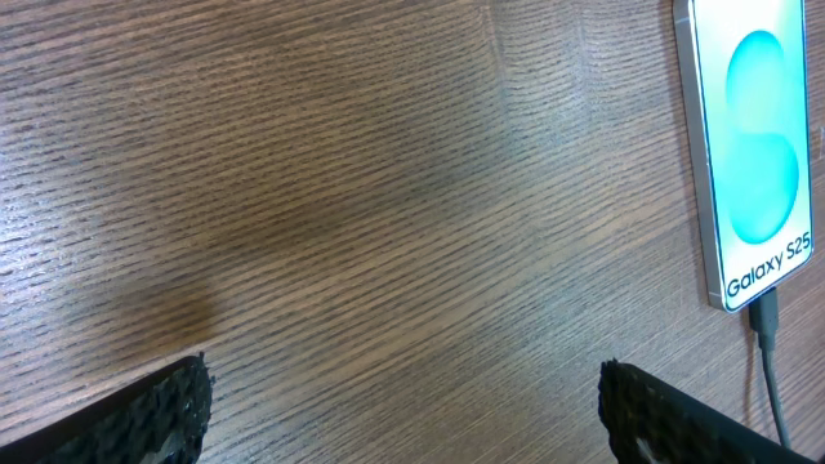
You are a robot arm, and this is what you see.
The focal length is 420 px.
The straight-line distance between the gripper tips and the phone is 19.0 cm.
